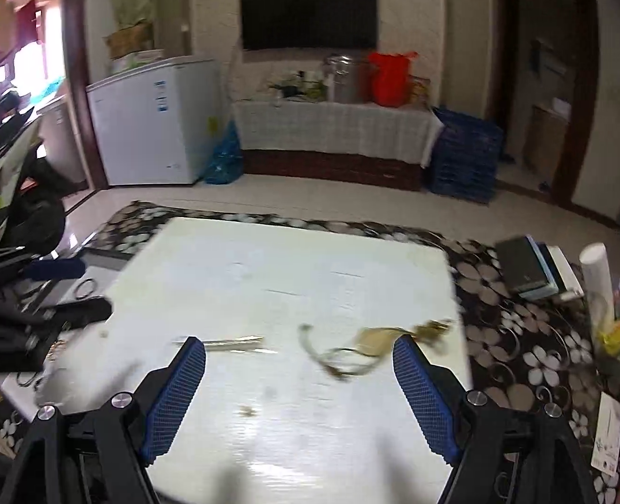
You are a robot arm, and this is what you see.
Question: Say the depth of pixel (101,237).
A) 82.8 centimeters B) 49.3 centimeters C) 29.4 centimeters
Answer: B

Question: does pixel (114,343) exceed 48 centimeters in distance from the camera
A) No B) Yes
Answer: A

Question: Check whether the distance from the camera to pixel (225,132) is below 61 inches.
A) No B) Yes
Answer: A

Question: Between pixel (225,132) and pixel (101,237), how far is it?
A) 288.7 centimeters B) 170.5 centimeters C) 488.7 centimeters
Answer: B

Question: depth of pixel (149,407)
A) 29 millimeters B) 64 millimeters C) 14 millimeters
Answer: B

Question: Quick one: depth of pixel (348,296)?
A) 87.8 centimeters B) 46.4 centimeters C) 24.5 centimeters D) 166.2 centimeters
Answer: C

